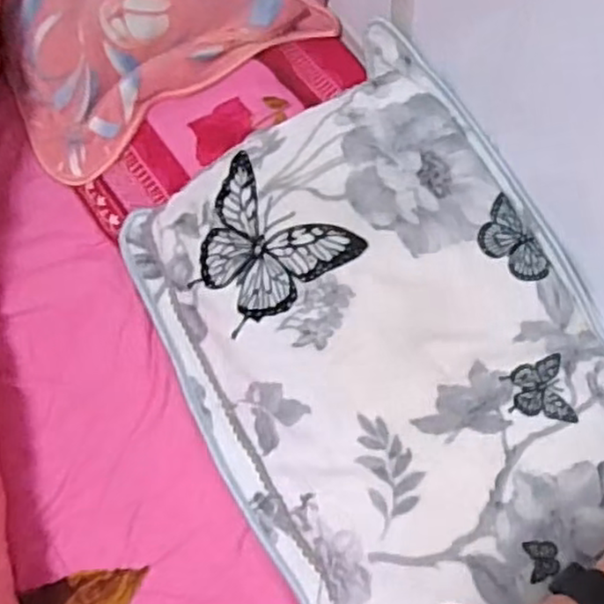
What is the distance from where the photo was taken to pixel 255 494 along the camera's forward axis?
748mm

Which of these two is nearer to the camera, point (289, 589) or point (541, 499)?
point (541, 499)

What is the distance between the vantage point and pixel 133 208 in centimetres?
89.1

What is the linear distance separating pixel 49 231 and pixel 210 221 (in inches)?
9.14

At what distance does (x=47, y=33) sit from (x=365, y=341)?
0.578 m

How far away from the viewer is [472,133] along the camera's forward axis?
71.7cm

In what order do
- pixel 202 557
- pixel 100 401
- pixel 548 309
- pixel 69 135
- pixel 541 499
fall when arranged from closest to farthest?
pixel 541 499, pixel 548 309, pixel 202 557, pixel 100 401, pixel 69 135

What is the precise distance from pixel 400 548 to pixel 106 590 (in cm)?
32.2

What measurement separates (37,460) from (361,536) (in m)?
0.375

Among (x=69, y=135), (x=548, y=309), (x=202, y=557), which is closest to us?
(x=548, y=309)

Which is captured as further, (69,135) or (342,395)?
(69,135)

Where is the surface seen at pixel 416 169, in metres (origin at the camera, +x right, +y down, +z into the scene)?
(0.121, -0.138, 0.713)

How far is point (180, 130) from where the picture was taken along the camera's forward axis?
0.894m

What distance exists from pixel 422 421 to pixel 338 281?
0.167 meters

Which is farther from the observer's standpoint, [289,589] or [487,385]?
[289,589]

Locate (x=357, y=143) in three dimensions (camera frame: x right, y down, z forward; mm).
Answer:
(62, -166, 729)

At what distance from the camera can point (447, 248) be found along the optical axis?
68.6 centimetres

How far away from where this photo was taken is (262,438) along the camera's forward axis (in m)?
0.752

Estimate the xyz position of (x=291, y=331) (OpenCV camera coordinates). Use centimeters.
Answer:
(-0.6, 3.0, 73.1)

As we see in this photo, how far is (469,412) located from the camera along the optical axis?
632 mm

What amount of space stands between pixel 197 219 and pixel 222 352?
5.86 inches

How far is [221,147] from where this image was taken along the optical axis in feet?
2.915

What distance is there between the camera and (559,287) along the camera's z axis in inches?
26.53
